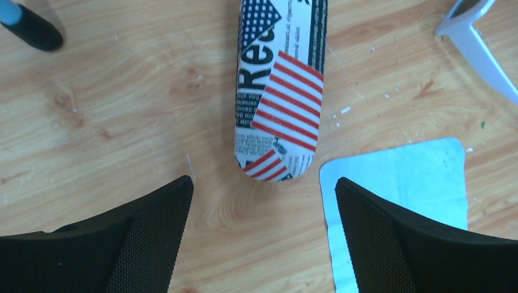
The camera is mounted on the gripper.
How far is the light blue cloth seen at (412,173) from my fingertips? Answer in a sentence. Answer: Measured from the fingertips, the light blue cloth seen at (412,173) is 155 mm away.
